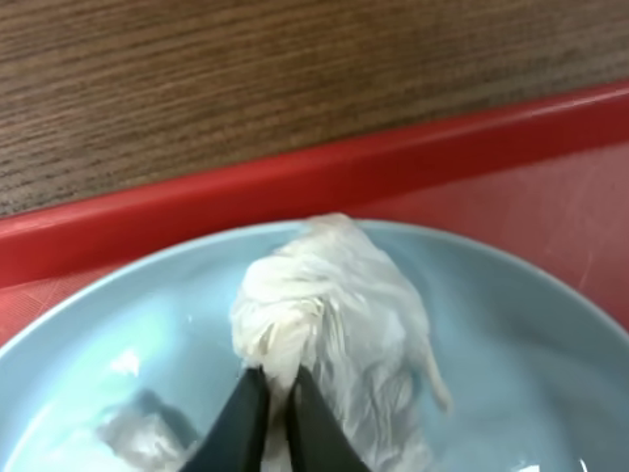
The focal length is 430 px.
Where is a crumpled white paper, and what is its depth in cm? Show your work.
Pixel: (333, 308)
Edge pixels: (264, 369), (430, 329)
Size in the image = sqrt((430 - 264)^2 + (369 - 329)^2) = 171 px
Physical size: about 3.9 cm
Depth = focal length * physical size / size in the image = 430 * 3.9 / 171 = 9.8 cm
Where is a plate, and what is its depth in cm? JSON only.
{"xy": [543, 342], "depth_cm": 10.0}
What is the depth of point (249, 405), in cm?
7.3
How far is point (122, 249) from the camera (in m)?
0.094
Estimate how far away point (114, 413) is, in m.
0.095
